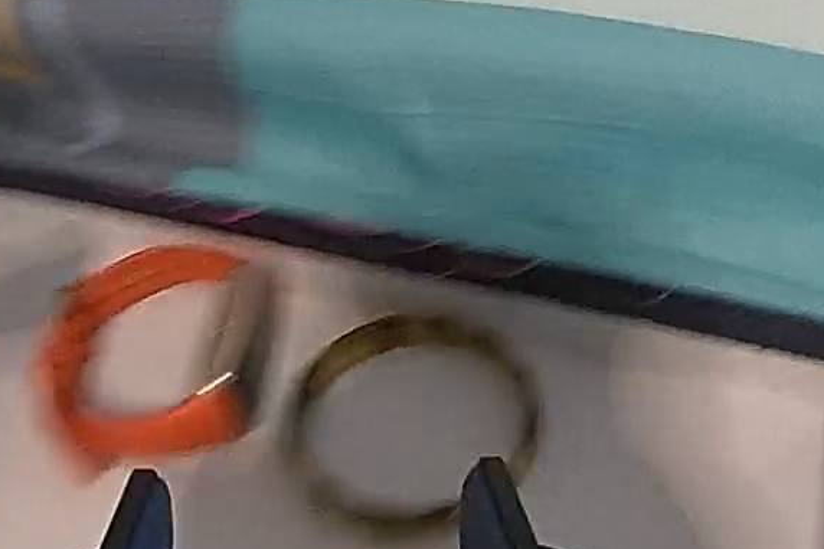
Query: Which side of the orange watch do I nudge, right or left, so it ends up farther from the middle of the image?
Result: Right.
Query: Which vertical edge of the frame is not the closest one to the orange watch, left or right?
Result: Right.
